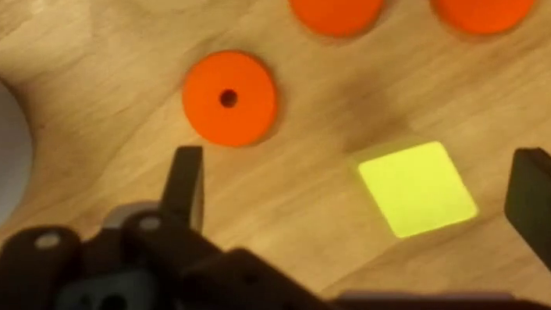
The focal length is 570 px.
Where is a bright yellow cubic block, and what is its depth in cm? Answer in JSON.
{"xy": [414, 183], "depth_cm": 19.0}
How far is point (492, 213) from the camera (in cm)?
22.2
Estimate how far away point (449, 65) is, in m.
0.223
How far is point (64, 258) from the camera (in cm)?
10.2
